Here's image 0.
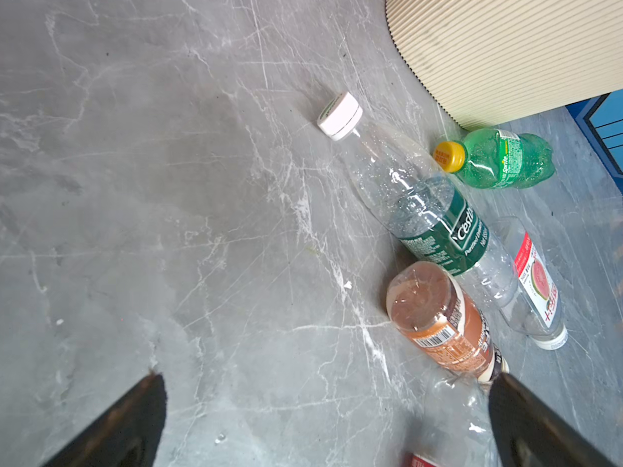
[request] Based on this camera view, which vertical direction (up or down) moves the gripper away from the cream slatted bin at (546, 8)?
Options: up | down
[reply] down
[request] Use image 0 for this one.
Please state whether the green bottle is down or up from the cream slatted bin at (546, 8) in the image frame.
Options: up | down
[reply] down
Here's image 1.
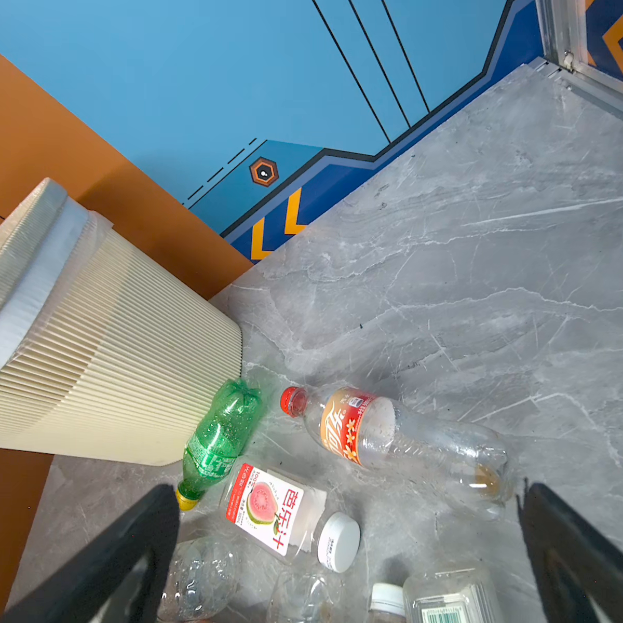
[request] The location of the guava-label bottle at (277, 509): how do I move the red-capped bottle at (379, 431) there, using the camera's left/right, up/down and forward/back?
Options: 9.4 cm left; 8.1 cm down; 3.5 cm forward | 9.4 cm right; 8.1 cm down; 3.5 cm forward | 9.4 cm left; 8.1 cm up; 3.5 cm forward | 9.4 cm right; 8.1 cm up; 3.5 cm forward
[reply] 9.4 cm left; 8.1 cm down; 3.5 cm forward
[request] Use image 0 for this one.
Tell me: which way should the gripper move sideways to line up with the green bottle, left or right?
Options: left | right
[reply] right
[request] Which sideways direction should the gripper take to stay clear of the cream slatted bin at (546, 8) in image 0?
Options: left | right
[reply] left
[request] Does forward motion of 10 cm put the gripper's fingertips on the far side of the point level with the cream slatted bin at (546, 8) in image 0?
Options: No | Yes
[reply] No
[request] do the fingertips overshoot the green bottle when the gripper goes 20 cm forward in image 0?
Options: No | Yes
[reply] No
